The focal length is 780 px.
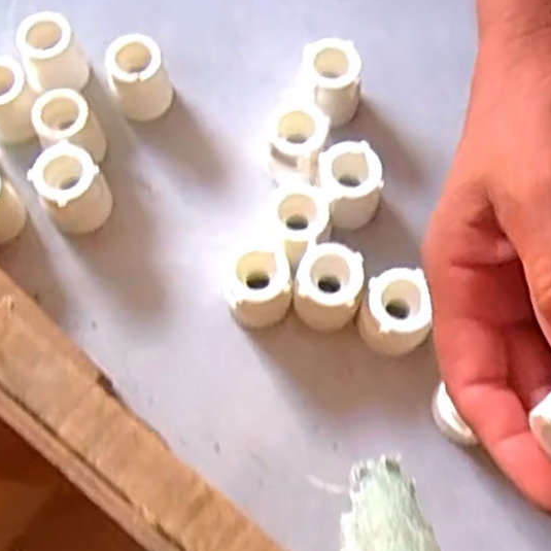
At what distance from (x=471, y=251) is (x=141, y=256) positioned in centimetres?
27.6

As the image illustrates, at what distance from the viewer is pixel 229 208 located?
49.4cm

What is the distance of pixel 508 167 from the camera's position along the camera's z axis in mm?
232

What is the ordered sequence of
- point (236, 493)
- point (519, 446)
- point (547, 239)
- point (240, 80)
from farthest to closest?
point (240, 80)
point (236, 493)
point (519, 446)
point (547, 239)

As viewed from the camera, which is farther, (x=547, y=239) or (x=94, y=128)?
(x=94, y=128)

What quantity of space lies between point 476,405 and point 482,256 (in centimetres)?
4.8

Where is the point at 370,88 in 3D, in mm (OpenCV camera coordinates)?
(63, -125, 512)

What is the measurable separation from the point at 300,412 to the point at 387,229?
0.422ft

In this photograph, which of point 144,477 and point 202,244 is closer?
point 144,477

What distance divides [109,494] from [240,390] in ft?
0.898

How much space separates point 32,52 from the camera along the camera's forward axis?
0.493 m

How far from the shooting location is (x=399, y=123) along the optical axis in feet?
1.639

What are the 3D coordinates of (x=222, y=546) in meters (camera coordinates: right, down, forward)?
(-0.012, 0.062, 0.181)

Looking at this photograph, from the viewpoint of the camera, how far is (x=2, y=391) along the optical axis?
192 millimetres

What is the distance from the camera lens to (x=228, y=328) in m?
0.466

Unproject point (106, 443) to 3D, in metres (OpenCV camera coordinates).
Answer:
(-0.041, 0.040, 0.189)

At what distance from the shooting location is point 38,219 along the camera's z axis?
1.611 ft

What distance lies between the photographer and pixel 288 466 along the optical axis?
0.440 m

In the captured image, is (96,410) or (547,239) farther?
(547,239)

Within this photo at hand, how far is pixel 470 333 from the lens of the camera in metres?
0.253

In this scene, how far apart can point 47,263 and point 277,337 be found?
0.499 ft

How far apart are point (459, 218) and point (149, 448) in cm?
12.2

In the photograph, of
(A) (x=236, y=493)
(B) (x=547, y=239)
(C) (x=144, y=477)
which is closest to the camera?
(C) (x=144, y=477)
